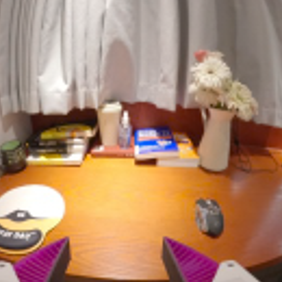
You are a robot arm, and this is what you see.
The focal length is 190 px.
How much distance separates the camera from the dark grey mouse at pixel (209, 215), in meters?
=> Around 0.397 m.
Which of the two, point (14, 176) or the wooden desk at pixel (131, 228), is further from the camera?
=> Point (14, 176) is farther.
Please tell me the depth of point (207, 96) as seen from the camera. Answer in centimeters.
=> Estimated at 53.5 cm.
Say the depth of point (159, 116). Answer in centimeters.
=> Point (159, 116) sits about 79.6 cm away.
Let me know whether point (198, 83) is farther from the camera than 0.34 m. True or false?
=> true
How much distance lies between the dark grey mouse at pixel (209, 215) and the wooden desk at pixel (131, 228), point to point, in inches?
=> About 7.3 in, straight-line.
